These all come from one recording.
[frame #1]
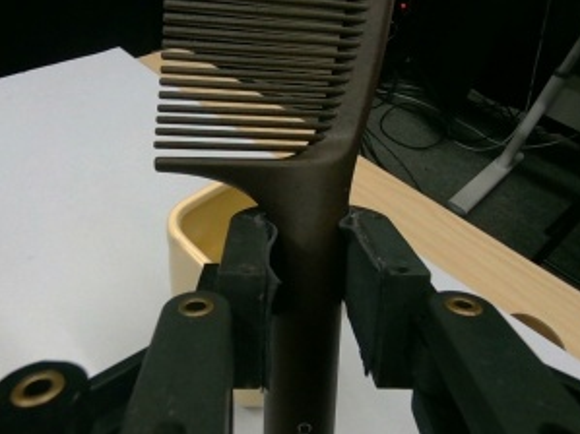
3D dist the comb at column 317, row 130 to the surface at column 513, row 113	1.953 m
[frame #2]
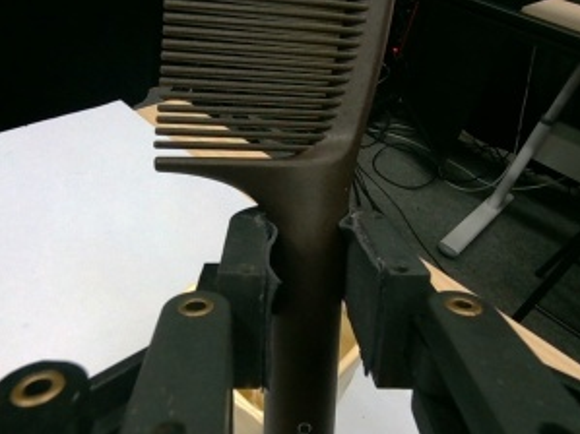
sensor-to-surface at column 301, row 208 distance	0.095 m
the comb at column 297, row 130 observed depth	0.097 m
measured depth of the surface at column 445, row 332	0.064 m
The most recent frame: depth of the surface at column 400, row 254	0.081 m
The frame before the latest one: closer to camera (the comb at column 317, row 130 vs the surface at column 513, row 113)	the comb at column 317, row 130
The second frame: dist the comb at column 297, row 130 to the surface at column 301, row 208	0.018 m
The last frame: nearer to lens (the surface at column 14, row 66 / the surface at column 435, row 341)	the surface at column 435, row 341
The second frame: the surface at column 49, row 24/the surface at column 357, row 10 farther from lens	the surface at column 49, row 24
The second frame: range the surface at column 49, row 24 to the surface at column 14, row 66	0.099 m
